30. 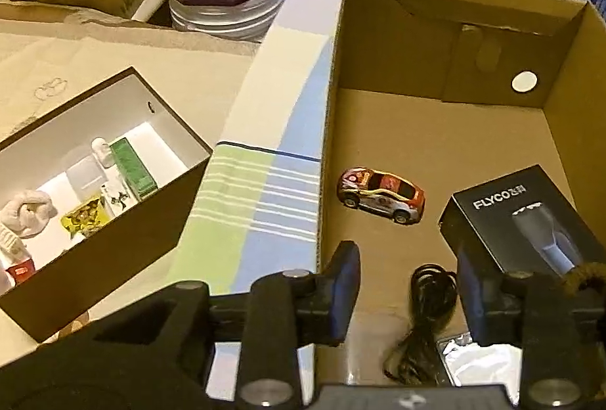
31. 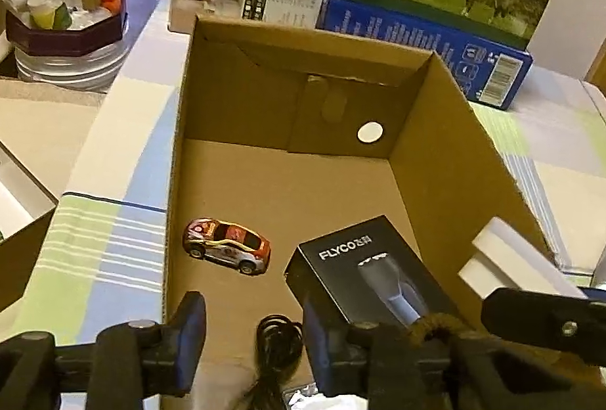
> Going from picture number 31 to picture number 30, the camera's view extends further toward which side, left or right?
Left
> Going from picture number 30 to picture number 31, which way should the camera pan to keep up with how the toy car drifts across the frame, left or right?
Left
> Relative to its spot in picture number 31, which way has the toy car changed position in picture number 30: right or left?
Right
